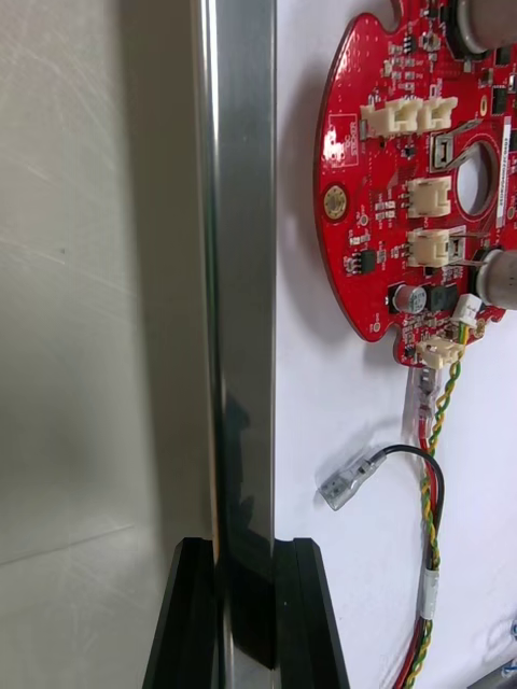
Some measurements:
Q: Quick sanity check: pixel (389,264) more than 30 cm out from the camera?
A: no
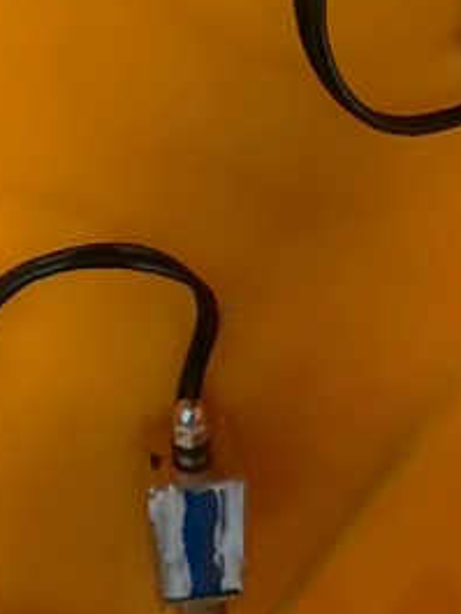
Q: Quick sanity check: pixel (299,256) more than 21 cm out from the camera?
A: no
